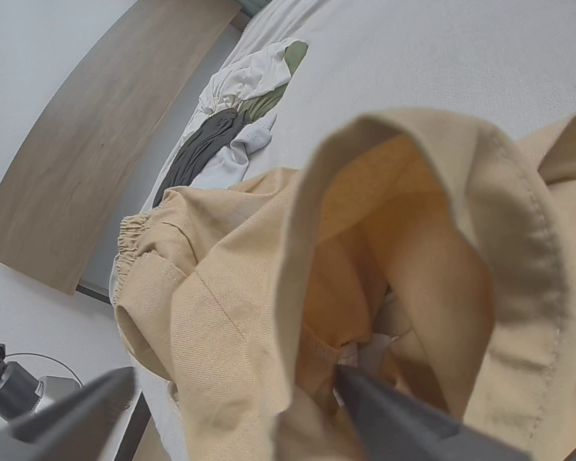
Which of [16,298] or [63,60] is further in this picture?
[63,60]

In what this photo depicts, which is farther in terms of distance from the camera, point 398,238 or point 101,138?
point 101,138

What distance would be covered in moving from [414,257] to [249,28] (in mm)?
1234

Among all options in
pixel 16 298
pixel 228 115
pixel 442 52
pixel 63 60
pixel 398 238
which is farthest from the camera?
pixel 63 60

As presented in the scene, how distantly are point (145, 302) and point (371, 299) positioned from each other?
0.408ft

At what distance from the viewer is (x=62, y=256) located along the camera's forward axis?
63.8 cm

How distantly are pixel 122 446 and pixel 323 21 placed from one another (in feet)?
5.403

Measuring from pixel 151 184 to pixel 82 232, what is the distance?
30.1 cm

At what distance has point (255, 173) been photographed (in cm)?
34.0

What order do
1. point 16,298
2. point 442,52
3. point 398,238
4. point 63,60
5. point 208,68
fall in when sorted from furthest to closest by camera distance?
1. point 208,68
2. point 63,60
3. point 16,298
4. point 442,52
5. point 398,238

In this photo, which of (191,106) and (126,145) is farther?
(191,106)

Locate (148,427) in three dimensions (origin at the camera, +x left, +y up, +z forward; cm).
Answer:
(58.8, -90.1, 88.2)

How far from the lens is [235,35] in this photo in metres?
1.109

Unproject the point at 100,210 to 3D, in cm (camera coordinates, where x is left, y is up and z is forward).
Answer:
(61.2, 6.9, 71.6)

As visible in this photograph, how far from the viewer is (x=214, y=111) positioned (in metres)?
0.512

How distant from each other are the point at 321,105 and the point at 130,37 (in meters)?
0.990

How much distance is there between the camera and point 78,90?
65.1cm

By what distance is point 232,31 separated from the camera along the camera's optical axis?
1095 millimetres

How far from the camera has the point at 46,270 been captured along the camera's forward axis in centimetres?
60.4

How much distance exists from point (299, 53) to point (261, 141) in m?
0.193

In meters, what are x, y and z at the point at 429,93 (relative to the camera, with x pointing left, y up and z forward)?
(-0.117, 0.108, 0.188)

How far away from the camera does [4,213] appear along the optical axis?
1.694 feet

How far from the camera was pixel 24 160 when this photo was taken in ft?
1.814
